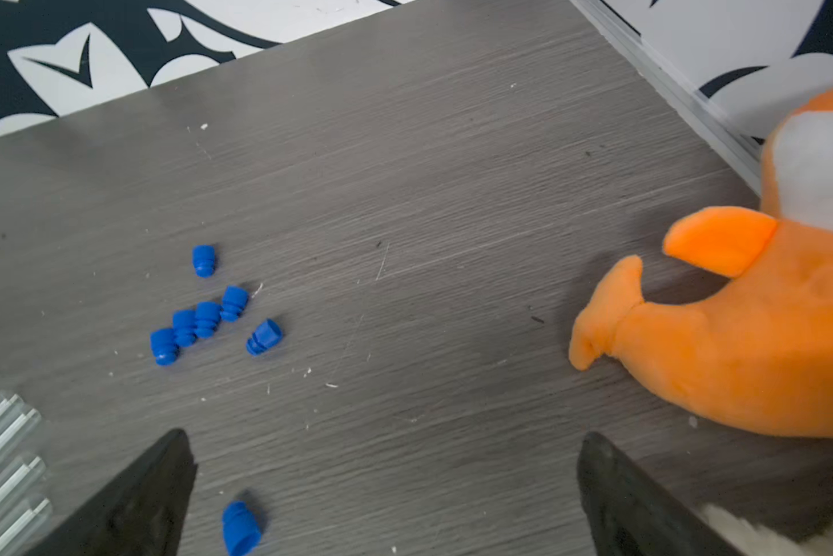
In the robot's wrist image, does the tool tip move up or down to aim at the loose stopper at (241, 528)?

down

What's the lateral misalignment of the orange plush toy at (817, 300) relative to the jaws?

16.0 centimeters right

Determine if the end effector, advanced 6 centimeters along its pointing direction, would still be short of the loose stopper at (241, 528). Yes or no?

no

By how much should the gripper move forward to bring its tips level with the orange plush toy at (817, 300)?

around 5.9 centimeters

From the wrist camera view, is the loose stopper at (241, 528) on the gripper's left side? Yes or no?

yes

